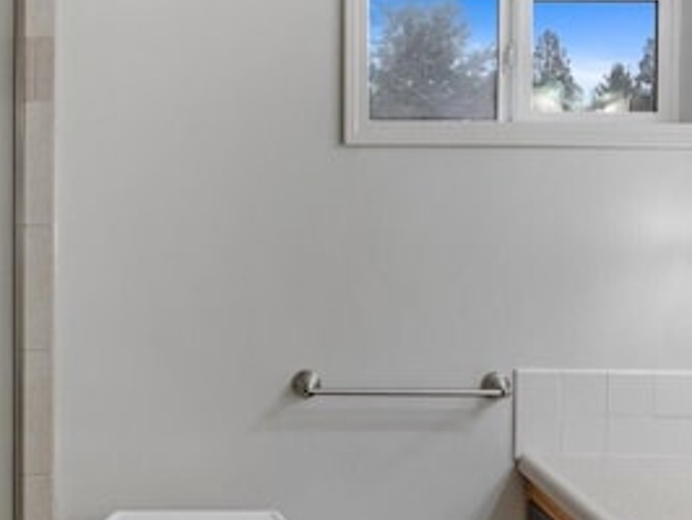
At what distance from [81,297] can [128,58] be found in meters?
0.63

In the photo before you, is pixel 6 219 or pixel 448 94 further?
pixel 448 94

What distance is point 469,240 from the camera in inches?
89.8

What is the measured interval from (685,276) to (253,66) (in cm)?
122

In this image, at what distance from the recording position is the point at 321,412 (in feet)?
7.37

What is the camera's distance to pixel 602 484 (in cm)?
207

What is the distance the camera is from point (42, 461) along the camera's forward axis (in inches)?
83.7

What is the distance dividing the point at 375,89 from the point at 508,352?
770mm

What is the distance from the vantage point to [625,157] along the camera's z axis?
7.57 feet

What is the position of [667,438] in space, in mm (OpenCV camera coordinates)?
(793, 445, 2348)

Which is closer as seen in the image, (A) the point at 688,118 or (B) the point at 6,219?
(B) the point at 6,219

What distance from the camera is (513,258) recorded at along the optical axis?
90.3 inches

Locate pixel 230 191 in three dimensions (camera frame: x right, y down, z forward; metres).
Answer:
(-0.30, -0.18, 2.20)

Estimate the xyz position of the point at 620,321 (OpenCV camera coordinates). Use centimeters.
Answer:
(68, 15, 234)

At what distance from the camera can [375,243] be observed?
7.38ft

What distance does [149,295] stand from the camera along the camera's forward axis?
2.18 meters

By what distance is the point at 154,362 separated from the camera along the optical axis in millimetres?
2188

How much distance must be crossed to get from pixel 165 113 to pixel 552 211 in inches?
40.4

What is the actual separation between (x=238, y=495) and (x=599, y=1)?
1635 mm

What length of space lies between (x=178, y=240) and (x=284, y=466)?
2.11 ft
